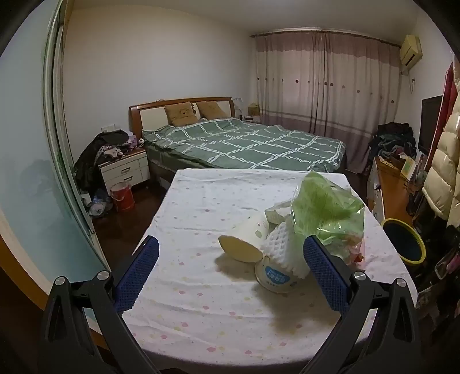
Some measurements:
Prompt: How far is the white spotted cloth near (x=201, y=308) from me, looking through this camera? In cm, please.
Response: 22.9

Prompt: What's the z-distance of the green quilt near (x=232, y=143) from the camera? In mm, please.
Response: 1718

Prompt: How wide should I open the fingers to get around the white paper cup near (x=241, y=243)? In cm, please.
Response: 9.1

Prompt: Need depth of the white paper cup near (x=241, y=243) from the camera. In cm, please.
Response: 29.1

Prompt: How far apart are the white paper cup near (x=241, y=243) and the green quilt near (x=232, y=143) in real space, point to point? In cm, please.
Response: 152.9

